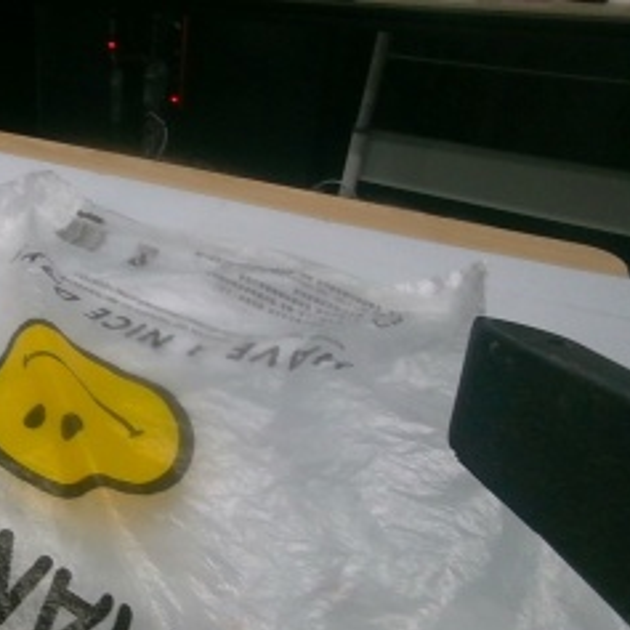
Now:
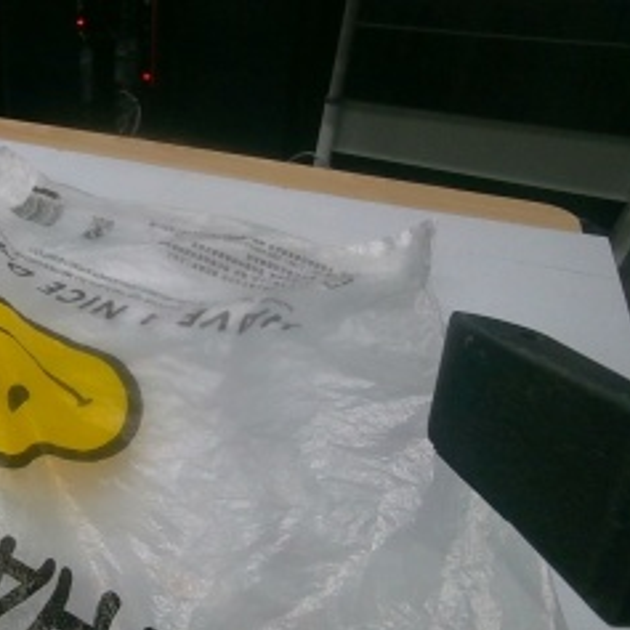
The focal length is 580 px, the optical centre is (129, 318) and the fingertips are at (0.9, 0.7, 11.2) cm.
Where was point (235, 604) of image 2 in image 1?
out of view
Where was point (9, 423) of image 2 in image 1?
[62, 452]
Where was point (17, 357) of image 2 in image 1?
[68, 384]
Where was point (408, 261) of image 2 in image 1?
[459, 303]
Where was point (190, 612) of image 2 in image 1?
out of view
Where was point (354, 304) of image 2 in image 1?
[406, 345]
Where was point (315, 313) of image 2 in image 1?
[366, 352]
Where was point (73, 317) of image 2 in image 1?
[120, 345]
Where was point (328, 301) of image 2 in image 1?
[378, 341]
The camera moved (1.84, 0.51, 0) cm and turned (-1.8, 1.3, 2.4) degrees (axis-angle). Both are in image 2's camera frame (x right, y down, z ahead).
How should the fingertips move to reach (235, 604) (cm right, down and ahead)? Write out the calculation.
Same point in image 1: out of view, so can't triangulate
Depth ≈ 16.7 cm
Right of the camera = (x − centre x) × depth ÷ focal length = (235 − 129) × 16.7 ÷ 580 = 3.1 cm
Down from the camera = (y − centre y) × depth ÷ focal length = (604 − 318) × 16.7 ÷ 580 = 8.2 cm
Offset = (right, down, depth) − fingertips = (3.1, 8.2, 16.7) − (0.9, 0.7, 11.2) = (2.2, 7.5, 5.5) cm
If I closed now, would that point be between the fingertips? no
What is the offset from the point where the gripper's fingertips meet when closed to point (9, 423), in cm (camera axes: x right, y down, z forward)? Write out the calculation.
Same point in image 1: (62, 452)
Lens distortion: small
With the camera's turn undone = (62, 452) rotated by (1.8, -1.3, -2.4) degrees = (54, 436)
Parallax in x = 54 − 9 = 45 px
Pixels from centre = 54 − 129 = -75 px
Depth = (focal length × move right − pixels from centre × move ahead) ÷ parallax = (580 × 1.84 − (-75) × 0) ÷ 45 = (1067.2 − 0) ÷ 45 = 1067.2 ÷ 45 = 23.7 cm
Right of the camera = (x − centre x) × depth ÷ focal length = (9 − 129) × 23.7 ÷ 580 = -4.9 cm
Down from the camera = (y − centre y) × depth ÷ focal length = (423 − 318) × 23.7 ÷ 580 = 4.3 cm
Offset = (right, down, depth) − fingertips = (-4.9, 4.3, 23.7) − (0.9, 0.7, 11.2) = (-5.8, 3.6, 12.5) cm
If I closed now, would that point be between the fingertips? no
